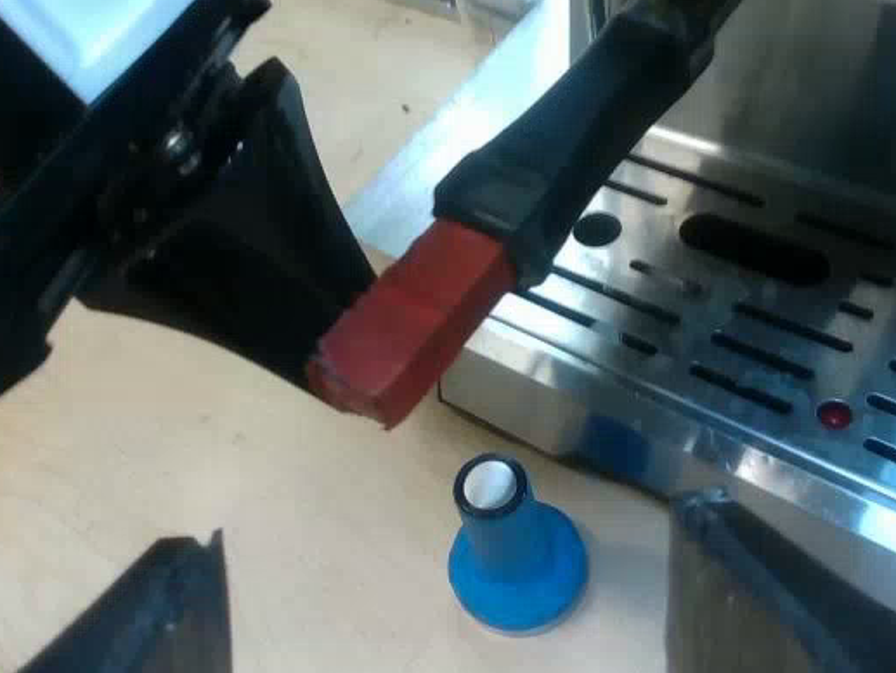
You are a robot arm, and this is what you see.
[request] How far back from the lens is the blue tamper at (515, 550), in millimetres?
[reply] ~354mm.
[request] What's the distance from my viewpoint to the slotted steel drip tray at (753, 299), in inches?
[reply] ~14.9in.
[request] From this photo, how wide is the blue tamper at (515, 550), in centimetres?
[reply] ~4.8cm.
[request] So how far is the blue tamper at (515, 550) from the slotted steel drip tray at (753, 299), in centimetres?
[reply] ~12.4cm.
